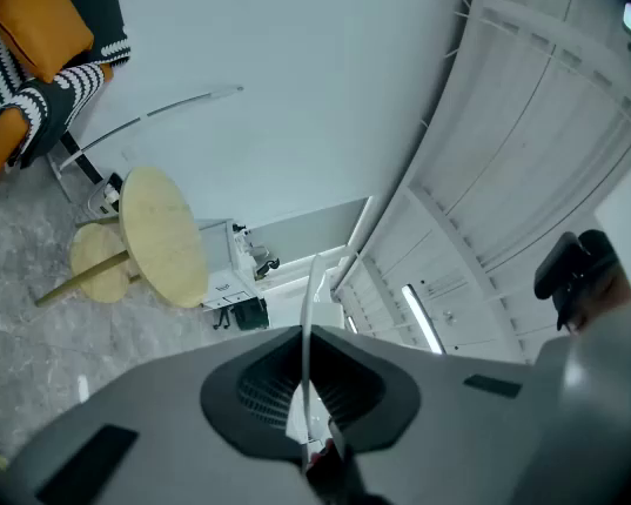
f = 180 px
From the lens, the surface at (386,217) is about 2.26 metres away.
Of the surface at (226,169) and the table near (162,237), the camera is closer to the table near (162,237).
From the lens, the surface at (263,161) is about 1.11 metres away.
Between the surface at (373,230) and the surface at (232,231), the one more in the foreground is the surface at (232,231).
